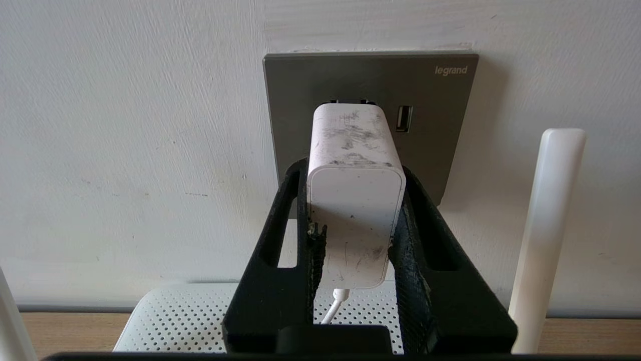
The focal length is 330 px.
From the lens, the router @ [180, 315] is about 0.21 meters away.
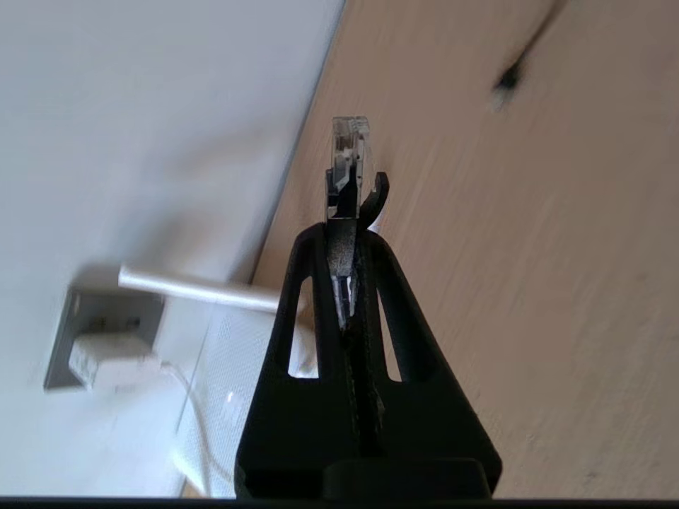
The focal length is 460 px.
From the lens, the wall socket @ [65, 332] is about 0.36 meters away.
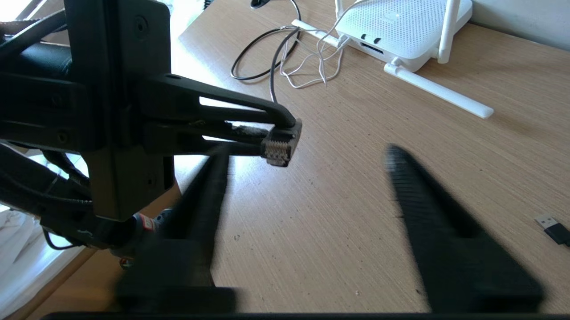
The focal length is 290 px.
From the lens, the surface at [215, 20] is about 0.94 meters away.
